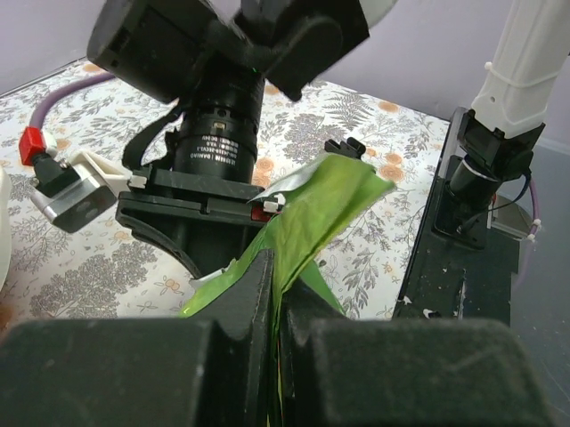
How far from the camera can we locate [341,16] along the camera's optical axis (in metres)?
0.22

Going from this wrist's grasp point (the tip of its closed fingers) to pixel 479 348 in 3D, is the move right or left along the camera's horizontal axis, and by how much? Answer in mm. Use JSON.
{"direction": "right", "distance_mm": 20}

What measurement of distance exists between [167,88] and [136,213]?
83 millimetres

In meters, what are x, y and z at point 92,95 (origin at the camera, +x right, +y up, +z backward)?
(-0.334, 0.218, -0.621)

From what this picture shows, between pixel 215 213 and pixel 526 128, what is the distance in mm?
386

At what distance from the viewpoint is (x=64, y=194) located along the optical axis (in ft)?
0.71

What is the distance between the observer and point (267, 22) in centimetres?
21.1

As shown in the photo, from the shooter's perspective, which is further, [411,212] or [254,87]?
[411,212]

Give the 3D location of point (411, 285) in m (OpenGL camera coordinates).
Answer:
(0.161, -0.082, -0.417)

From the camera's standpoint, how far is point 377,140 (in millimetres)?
618

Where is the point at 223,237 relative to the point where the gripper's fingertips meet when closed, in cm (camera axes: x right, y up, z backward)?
(-3.3, 0.5, -6.7)

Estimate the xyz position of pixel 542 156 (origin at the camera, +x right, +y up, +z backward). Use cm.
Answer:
(49.8, 11.4, -64.8)

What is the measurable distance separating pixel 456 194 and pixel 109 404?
0.56 m

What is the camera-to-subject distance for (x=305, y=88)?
2.365 feet

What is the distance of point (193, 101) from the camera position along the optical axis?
0.779 feet

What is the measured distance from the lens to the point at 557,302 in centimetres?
41.9

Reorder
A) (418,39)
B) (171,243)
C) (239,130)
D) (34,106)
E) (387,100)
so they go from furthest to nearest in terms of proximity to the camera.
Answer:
(387,100) → (418,39) → (34,106) → (239,130) → (171,243)

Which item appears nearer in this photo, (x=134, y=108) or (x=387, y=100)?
(x=134, y=108)

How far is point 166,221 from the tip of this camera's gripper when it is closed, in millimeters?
90

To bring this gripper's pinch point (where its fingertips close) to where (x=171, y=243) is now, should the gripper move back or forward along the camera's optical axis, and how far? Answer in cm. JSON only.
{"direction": "forward", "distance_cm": 5.6}

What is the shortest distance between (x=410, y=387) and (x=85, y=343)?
2.9 cm

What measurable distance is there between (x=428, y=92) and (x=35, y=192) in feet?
2.43

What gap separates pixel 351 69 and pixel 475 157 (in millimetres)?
412

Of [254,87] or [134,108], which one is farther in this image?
[134,108]

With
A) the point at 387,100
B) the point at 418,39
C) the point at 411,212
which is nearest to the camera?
the point at 411,212

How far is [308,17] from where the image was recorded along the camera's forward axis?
204mm

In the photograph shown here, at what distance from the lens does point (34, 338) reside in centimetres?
3.2
